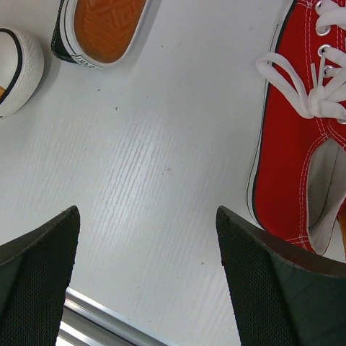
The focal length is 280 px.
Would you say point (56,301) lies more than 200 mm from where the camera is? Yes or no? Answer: no
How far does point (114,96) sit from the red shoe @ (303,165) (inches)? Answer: 7.4
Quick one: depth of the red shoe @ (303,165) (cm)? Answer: 21.5
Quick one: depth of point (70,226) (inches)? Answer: 5.1
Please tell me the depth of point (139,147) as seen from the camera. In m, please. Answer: 0.285
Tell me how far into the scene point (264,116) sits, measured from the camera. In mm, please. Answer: 234
